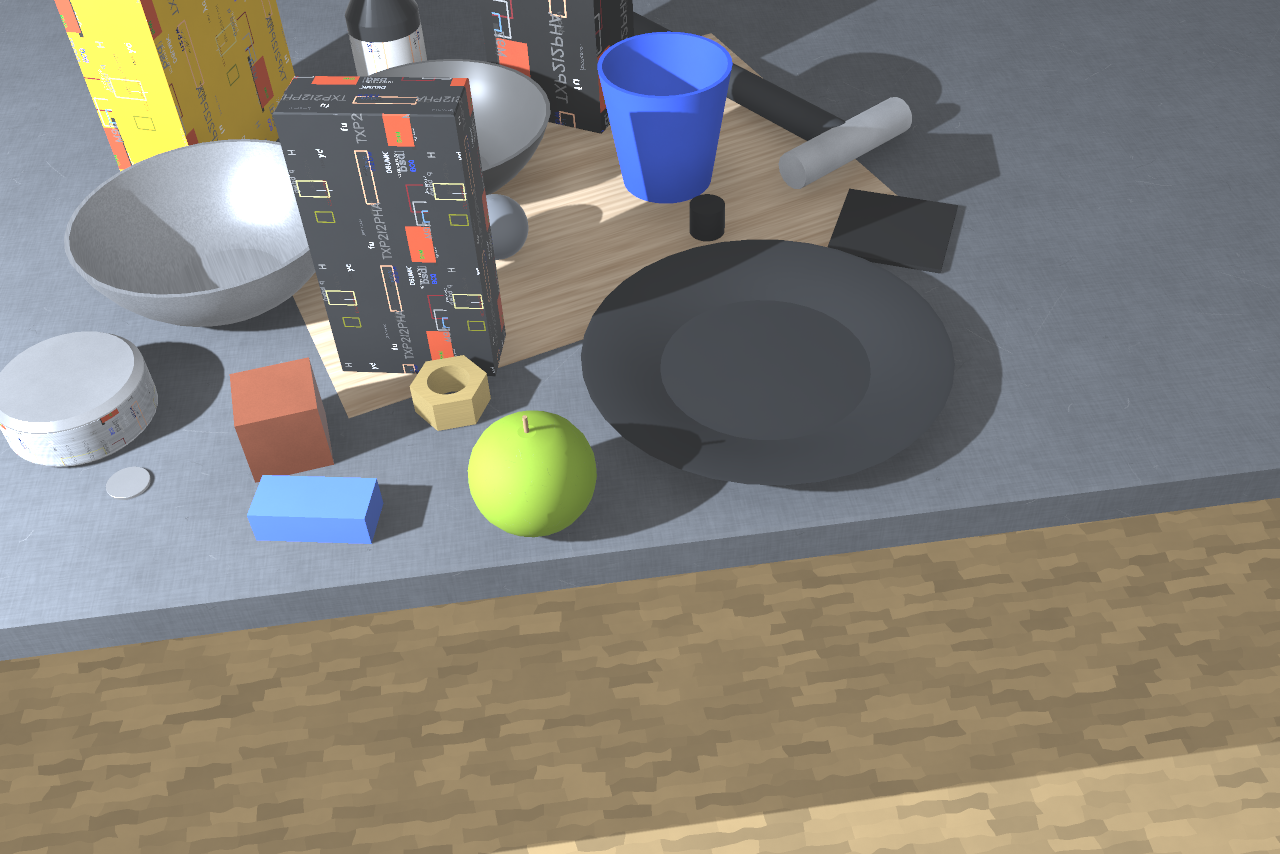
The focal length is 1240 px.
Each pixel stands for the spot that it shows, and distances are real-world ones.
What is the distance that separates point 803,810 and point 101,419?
925 mm

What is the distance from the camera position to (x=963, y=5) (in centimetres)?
105.9

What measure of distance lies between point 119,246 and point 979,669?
108.2 cm

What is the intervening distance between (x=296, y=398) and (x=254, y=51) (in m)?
0.351

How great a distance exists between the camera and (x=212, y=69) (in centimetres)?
84.5

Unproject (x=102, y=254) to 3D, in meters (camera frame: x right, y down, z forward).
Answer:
(-0.342, -0.110, 0.786)

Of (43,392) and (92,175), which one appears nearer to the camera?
(43,392)

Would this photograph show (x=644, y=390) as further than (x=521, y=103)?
No

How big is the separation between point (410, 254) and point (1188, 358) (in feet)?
1.499

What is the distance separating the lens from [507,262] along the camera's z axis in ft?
2.693

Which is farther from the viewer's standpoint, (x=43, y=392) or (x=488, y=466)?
(x=43, y=392)

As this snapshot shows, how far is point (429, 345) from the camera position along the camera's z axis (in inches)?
28.60

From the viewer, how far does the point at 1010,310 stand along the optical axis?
0.768 meters

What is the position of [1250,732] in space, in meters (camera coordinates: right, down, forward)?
(0.693, 0.347, 1.403)

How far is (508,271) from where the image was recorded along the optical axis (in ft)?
2.670

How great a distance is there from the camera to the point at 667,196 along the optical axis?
0.858m

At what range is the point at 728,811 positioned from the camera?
1.356 metres
